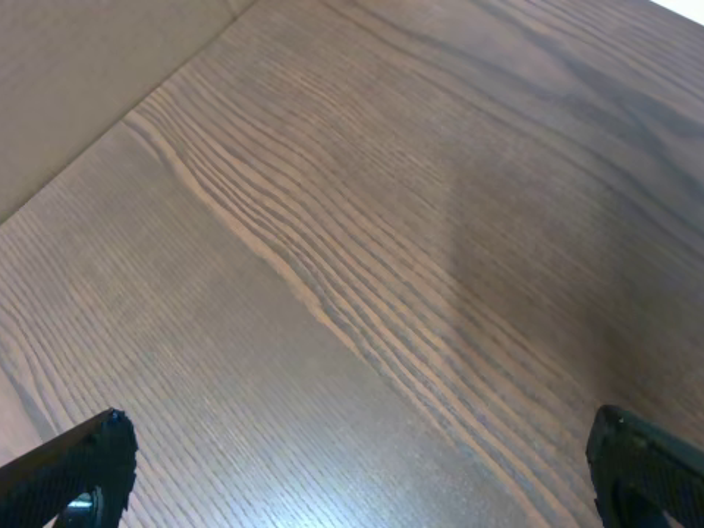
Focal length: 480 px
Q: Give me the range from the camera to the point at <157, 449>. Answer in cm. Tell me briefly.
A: Roughly 30.9 cm from the viewpoint.
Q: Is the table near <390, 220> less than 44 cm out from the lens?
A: yes
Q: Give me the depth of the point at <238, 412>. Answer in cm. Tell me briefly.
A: 30.9 cm, roughly.
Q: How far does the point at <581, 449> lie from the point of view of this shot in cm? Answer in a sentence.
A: I'd estimate 27.0 cm.
